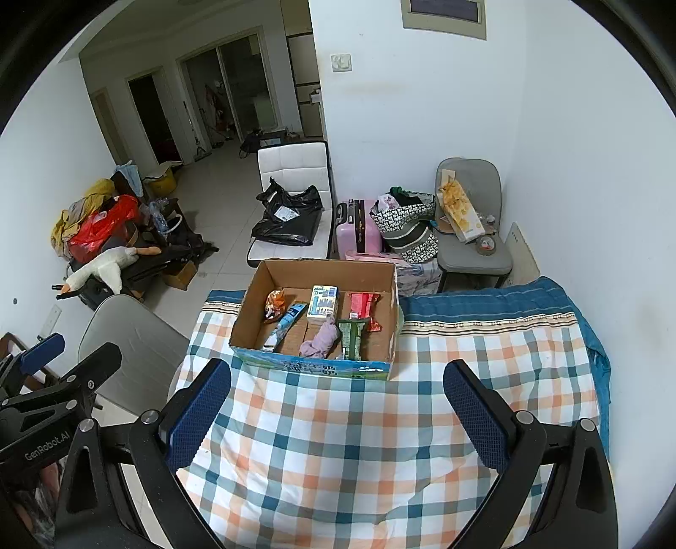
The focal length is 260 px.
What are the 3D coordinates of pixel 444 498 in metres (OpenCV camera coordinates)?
(0.218, 0.422, 0.358)

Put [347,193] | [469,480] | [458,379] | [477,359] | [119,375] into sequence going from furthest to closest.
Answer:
[347,193] → [119,375] → [477,359] → [469,480] → [458,379]

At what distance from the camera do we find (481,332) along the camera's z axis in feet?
1.900

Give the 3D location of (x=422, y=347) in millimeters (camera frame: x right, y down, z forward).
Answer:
(206, 143, 583)

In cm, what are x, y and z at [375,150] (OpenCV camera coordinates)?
(21.3, -71.9, 123.3)

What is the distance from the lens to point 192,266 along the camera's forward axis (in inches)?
75.38

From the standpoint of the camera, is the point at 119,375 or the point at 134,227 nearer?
the point at 119,375

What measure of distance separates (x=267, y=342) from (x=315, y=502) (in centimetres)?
38.7

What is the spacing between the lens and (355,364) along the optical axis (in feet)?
1.575

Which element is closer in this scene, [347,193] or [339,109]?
[339,109]

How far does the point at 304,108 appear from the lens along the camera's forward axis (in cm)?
333.5

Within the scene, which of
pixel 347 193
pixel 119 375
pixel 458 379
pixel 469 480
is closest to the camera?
pixel 458 379

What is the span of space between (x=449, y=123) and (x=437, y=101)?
0.131 m

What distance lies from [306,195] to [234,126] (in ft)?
13.736

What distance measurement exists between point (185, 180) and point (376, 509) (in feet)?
14.400

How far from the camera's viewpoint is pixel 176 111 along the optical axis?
3.179 meters

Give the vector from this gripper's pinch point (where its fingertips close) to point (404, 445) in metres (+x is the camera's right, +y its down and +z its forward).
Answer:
(0.139, 0.284, 0.316)

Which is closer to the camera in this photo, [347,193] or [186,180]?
[347,193]

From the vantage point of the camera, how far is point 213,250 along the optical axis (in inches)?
83.01

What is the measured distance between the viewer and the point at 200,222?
2.470 meters

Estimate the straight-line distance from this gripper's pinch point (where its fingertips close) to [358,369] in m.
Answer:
0.396

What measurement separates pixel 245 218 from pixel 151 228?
0.924 meters

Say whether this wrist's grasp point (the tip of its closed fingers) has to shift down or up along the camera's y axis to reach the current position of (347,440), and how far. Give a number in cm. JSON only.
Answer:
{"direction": "down", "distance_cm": 27.6}

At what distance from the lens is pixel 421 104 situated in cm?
99.1

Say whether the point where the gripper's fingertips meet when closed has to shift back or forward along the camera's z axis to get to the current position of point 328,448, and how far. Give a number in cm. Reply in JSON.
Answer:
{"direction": "forward", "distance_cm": 33.0}

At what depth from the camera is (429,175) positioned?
1.279m

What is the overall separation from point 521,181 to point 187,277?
7.722 feet
